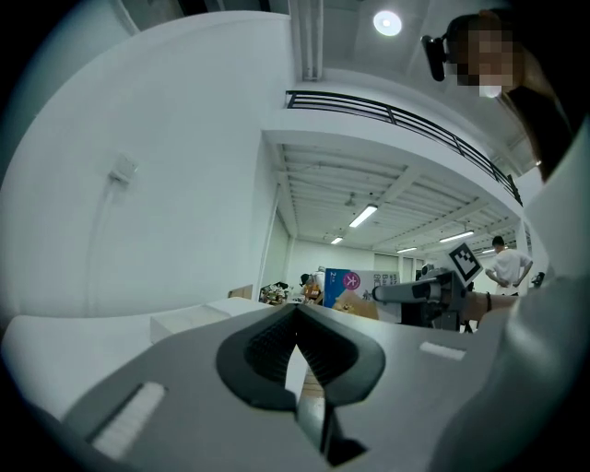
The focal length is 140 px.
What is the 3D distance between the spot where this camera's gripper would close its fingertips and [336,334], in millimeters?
50

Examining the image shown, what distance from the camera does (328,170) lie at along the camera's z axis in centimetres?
217.9

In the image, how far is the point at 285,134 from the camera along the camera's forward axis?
134.9cm

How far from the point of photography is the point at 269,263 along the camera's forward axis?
11.570 ft

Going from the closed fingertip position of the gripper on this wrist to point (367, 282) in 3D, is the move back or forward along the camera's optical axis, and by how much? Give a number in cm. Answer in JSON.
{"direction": "forward", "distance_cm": 9.7}

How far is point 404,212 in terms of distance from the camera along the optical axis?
283.7 centimetres

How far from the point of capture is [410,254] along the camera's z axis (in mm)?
5087

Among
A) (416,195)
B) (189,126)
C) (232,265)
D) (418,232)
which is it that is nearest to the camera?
(189,126)

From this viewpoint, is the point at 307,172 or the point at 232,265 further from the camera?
the point at 307,172

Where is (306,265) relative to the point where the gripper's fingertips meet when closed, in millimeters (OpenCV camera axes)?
(448, 1091, 5035)

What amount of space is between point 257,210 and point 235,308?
123.5 cm

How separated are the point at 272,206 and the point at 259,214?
0.603m

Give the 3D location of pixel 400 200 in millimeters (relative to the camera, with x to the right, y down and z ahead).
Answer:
(2194, -708, 2430)

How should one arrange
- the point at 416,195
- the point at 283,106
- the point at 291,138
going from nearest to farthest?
the point at 291,138 → the point at 283,106 → the point at 416,195

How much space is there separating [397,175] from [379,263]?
14.070ft

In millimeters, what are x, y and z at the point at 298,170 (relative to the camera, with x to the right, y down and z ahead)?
(68, -1141, 2320)

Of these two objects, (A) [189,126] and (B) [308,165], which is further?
(B) [308,165]

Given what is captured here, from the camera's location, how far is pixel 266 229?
222.8 cm

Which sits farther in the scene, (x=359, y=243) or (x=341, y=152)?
(x=359, y=243)

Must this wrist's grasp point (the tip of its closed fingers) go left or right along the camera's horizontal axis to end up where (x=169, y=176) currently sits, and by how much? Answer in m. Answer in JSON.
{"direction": "left", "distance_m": 0.589}

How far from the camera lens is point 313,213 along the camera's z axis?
3.977m

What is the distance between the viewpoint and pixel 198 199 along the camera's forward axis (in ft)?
2.362

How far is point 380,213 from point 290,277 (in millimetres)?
3675

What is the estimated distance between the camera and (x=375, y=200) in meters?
2.689

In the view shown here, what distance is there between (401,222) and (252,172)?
401.9 cm

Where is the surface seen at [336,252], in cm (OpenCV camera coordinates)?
(160.6, 67.5, 521.9)

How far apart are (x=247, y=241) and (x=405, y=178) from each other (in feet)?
7.951
